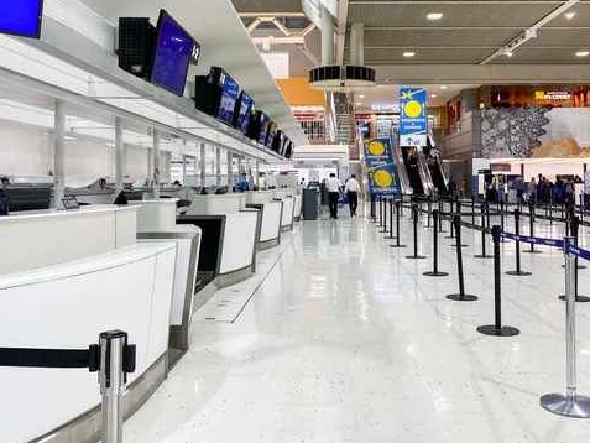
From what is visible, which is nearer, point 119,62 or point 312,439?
point 312,439

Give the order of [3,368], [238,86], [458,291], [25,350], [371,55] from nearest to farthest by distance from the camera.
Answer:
[25,350]
[3,368]
[458,291]
[238,86]
[371,55]

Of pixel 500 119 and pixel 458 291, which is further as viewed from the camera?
pixel 500 119

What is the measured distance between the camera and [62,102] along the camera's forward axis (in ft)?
20.7

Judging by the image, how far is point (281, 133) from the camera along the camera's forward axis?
701 inches

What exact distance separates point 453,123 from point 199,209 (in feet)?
94.5

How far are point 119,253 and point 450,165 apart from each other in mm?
31725

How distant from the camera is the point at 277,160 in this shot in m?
23.3

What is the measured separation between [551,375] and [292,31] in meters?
21.5

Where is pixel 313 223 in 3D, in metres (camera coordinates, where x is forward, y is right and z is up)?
(17.83, 0.61, -0.07)

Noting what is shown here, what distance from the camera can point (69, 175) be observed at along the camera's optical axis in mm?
14528

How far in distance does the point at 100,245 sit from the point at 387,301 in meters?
3.56

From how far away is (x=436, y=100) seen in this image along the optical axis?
110ft

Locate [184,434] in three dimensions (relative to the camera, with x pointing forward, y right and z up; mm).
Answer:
(2640, -551, -1068)

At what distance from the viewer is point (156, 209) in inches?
172

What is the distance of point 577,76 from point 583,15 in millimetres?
9276

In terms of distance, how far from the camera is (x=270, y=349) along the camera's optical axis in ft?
13.4

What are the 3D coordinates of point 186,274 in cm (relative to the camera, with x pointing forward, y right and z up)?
(400, -82, -40)

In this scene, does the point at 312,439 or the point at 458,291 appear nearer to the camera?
the point at 312,439

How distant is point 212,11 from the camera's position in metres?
6.25

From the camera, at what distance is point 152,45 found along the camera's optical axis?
548cm

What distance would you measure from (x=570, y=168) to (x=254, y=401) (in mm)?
31596

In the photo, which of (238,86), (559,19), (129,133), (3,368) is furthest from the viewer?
(559,19)
